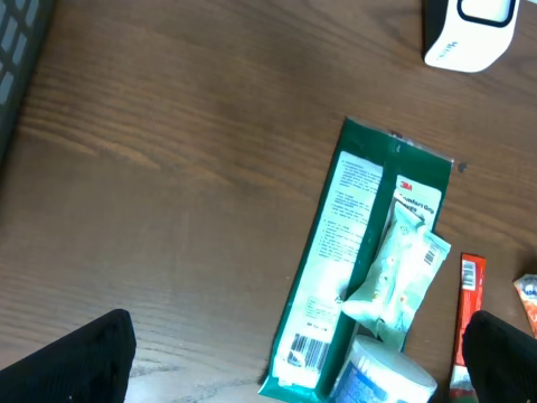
Sliding the camera sideways to get the packet at column 384, row 302 out of the shot quickest, which way should it move, left or right? -> Left
Pushing the packet at column 384, row 302 from its left side in the image, would it travel toward the edge or the middle of the photo? -> The edge
